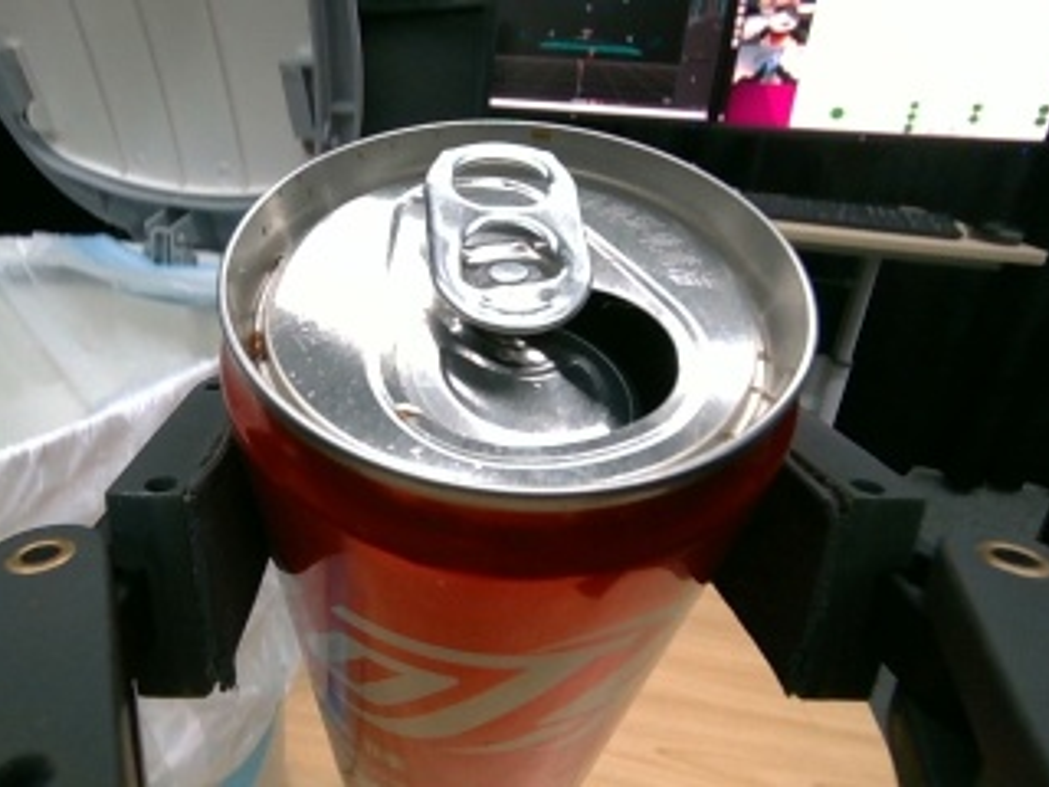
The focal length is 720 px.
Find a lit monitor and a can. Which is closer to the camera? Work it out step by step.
Lit monitor: pixel (791, 54), depth ≈ 153.9 cm
Can: pixel (516, 329), depth ≈ 7.4 cm
Depths: 7.4 < 153.9
Closer to the camera: can
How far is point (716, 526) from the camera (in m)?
0.068
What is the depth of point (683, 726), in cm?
37.7
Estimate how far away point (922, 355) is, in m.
1.747
